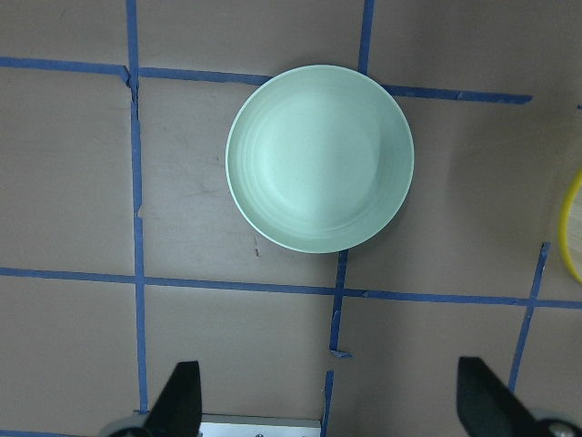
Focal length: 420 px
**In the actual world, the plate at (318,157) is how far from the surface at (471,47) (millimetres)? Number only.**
195

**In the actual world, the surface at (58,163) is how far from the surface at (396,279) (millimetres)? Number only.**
412

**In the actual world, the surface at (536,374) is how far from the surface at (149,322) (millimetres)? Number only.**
505

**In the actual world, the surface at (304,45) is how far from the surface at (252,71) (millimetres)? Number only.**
60

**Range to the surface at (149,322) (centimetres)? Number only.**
52.4

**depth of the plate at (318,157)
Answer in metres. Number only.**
0.466

